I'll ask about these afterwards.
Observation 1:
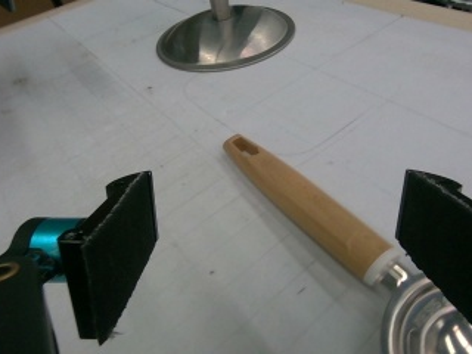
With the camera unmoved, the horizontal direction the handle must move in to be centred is left.
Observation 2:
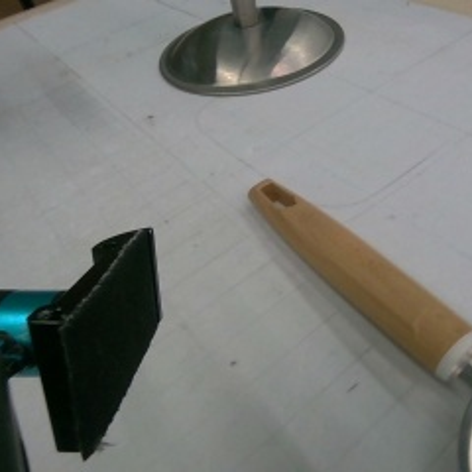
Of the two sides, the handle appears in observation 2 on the right.
